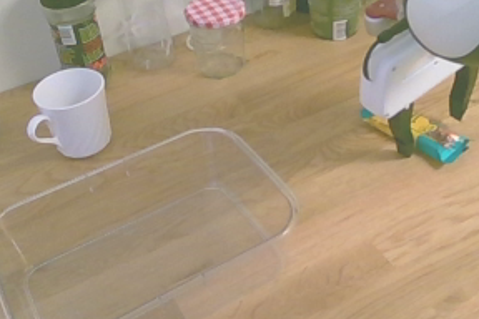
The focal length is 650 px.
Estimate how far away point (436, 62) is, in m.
0.668
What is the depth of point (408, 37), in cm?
64.0
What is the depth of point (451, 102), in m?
0.782
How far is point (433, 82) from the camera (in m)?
0.682
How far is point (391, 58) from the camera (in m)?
0.622
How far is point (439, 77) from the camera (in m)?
0.686
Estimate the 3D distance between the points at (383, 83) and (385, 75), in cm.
0.9
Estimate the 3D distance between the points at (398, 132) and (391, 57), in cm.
13.7
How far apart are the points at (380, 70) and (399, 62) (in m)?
0.021
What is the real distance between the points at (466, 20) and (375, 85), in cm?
18.3
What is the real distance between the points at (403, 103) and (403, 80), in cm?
3.1
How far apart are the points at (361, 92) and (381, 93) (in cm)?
3.0
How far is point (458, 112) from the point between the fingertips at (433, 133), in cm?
4.1
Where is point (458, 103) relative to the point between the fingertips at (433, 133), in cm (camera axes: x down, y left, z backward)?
-3.6, -2.9, 0.2
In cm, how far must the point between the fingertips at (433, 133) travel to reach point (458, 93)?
5.5
